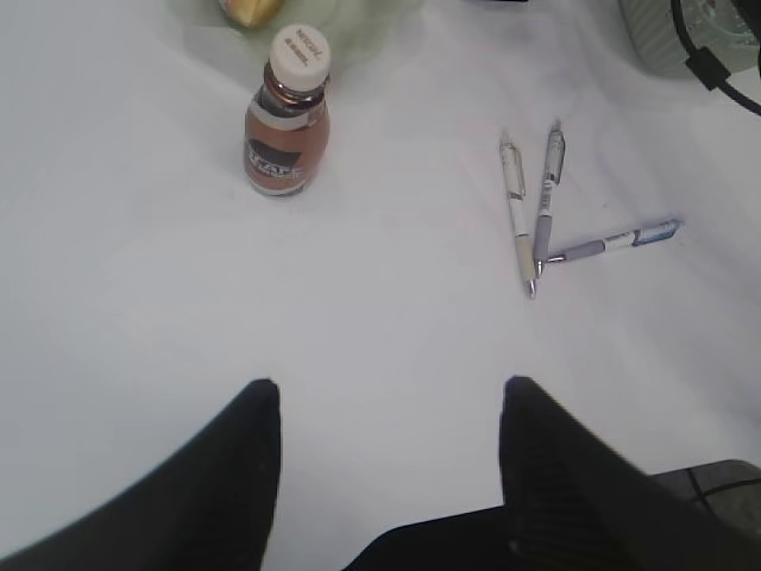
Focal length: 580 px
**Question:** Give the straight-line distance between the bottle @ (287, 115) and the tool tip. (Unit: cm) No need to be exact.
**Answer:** around 27 cm

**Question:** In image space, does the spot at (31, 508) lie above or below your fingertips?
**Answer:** below

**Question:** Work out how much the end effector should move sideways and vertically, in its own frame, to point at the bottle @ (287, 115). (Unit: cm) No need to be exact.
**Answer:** 6 cm left, then 3 cm up

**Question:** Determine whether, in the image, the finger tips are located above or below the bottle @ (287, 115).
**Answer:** below

